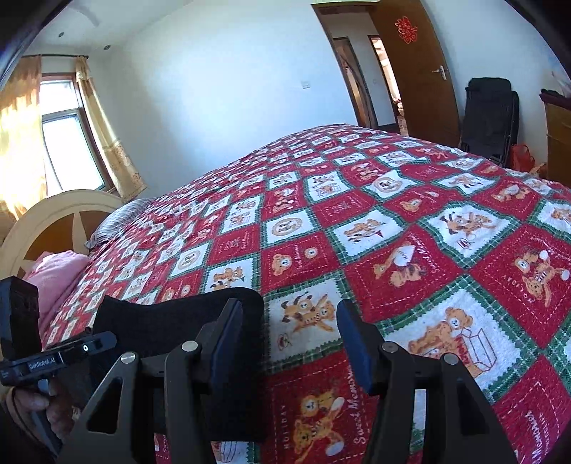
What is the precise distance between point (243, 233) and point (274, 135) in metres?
2.074

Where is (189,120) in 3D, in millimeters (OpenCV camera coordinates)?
(-1052, -1338, 1891)

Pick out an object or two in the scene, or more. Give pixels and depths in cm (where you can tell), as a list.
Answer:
- pink pillow (57,271)
- pants (161,321): 18.7 cm

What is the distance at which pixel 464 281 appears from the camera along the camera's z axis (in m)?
0.123

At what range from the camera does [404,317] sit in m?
0.132

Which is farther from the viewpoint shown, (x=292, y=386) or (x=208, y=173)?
(x=208, y=173)

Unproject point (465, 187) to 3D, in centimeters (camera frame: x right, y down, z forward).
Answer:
(24.5, -7.9, 22.0)

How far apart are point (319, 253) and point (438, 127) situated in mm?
2479

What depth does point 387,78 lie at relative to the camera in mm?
2922

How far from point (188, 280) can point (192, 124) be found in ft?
7.441

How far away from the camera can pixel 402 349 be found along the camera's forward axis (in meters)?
0.070

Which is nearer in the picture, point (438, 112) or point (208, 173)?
point (208, 173)

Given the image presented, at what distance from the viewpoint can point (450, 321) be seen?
0.107 meters

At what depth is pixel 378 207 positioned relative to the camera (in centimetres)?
29.0

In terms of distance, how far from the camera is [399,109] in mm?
3350

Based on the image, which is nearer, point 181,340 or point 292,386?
point 292,386

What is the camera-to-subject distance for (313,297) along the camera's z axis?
206 millimetres

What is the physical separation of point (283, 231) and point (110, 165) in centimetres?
203.7
